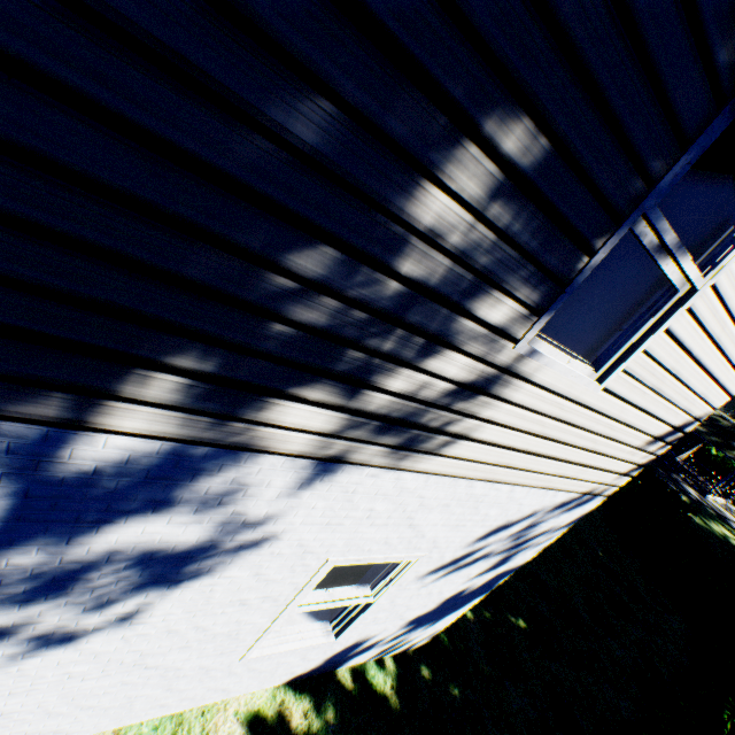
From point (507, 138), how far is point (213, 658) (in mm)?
3986

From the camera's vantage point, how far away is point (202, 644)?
9.07 feet

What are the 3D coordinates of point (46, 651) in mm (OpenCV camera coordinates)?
(-1836, 1625, 2102)

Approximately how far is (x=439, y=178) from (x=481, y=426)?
150 cm

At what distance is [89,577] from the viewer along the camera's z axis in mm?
1831

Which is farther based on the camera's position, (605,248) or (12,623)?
(12,623)

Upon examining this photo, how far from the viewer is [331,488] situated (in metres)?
2.10

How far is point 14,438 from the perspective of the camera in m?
1.25

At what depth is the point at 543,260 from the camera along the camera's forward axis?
1.60 metres

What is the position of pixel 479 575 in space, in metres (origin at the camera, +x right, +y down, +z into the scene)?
(1.28, 2.38, 4.20)

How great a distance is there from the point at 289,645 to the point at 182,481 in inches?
110

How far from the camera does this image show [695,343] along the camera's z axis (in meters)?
2.56

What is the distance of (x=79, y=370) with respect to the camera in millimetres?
1188

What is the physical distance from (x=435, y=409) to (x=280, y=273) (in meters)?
1.14

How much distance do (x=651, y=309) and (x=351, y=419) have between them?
1.98 m

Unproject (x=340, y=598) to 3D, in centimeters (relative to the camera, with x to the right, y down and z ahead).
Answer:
(-24, 204, 324)

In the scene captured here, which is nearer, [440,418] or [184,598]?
[440,418]

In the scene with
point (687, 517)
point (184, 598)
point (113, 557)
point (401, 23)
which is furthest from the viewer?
point (687, 517)

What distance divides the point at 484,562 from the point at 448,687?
2662 mm

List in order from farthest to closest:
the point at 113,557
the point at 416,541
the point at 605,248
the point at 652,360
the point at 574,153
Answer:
the point at 416,541, the point at 652,360, the point at 113,557, the point at 605,248, the point at 574,153

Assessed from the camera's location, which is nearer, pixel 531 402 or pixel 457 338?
pixel 457 338

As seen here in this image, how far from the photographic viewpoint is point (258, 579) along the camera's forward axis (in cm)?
245

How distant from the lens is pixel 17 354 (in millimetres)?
1096
